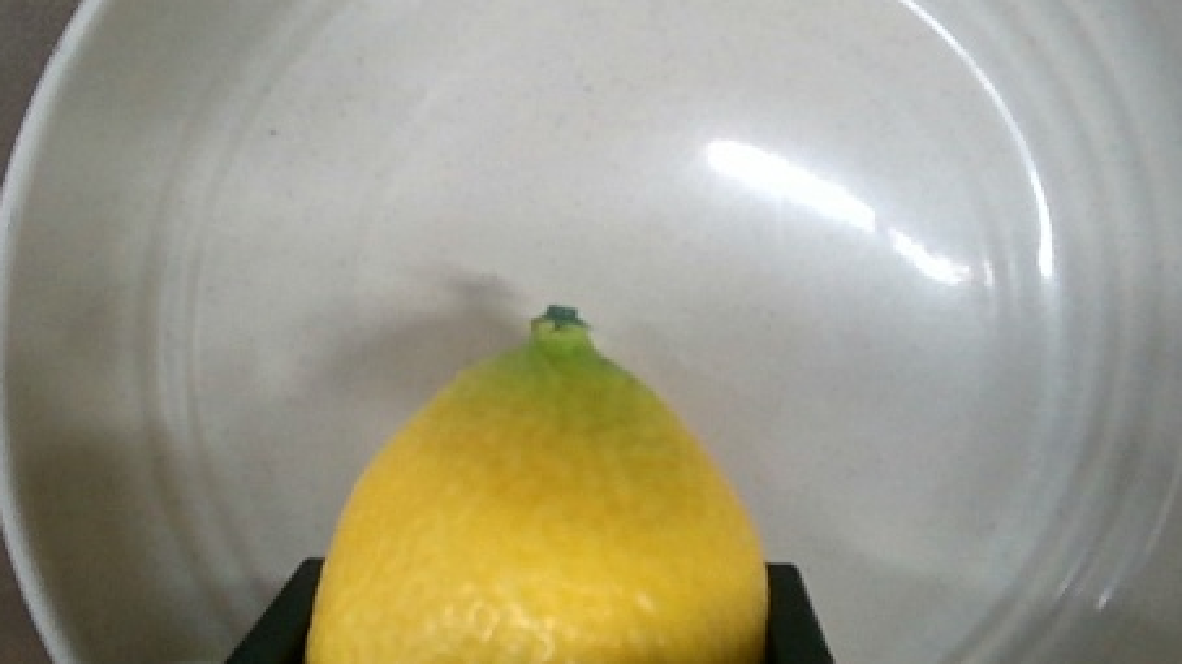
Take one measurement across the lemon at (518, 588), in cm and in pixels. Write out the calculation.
Physical size ≈ 5.6 cm
Edges: (318, 588), (764, 588)
Size in the image = 764 - 318 = 446 px
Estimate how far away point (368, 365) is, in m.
0.155
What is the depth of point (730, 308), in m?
0.163
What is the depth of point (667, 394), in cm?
16.3
